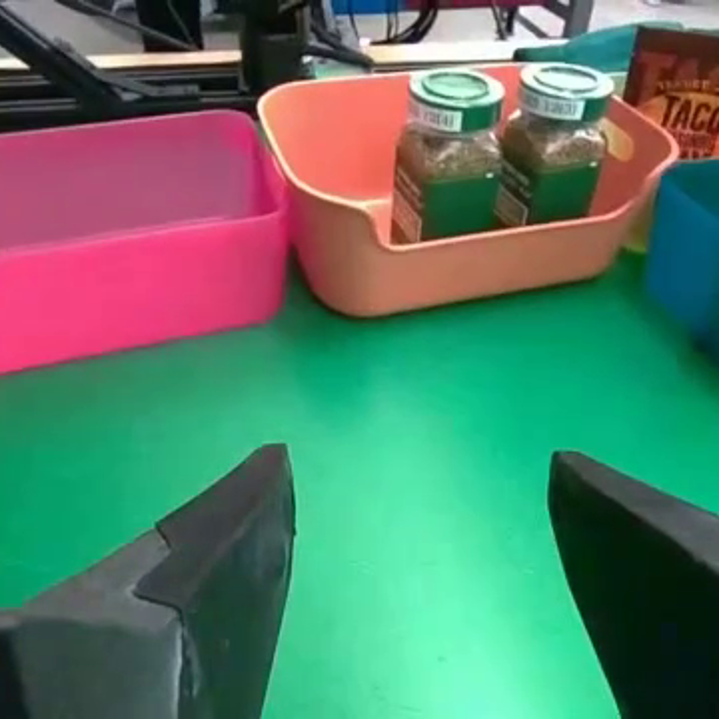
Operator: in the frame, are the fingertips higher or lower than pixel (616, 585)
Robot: higher
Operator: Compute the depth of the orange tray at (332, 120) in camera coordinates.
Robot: 39.0 centimetres
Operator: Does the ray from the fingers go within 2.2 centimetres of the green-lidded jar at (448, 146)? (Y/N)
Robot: N
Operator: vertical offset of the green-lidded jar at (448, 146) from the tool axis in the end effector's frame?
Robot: 4.5 centimetres up
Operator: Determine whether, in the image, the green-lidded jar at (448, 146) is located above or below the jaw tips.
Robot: above
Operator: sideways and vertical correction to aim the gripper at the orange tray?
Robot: 3.1 centimetres left; 5.6 centimetres up
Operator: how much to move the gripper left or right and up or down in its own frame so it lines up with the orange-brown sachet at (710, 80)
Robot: 17.1 centimetres right; 7.7 centimetres up
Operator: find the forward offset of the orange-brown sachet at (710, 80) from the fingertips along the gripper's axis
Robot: 27.5 centimetres
